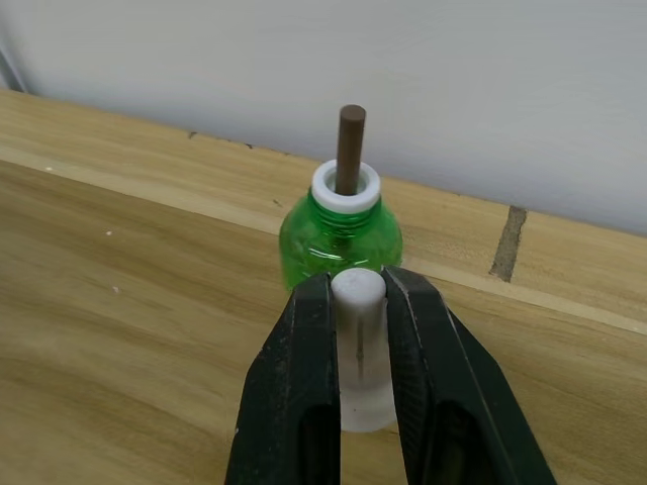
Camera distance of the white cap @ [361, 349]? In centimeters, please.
Approx. 9.8 centimeters.
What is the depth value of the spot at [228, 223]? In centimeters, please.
Approx. 20.5 centimeters.
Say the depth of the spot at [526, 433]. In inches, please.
Approx. 2.2 inches.
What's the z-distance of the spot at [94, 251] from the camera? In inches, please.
Approx. 7.5 inches.
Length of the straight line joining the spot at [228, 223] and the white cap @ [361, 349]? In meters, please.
Approx. 0.127 meters.
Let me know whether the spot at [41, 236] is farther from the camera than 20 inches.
No.
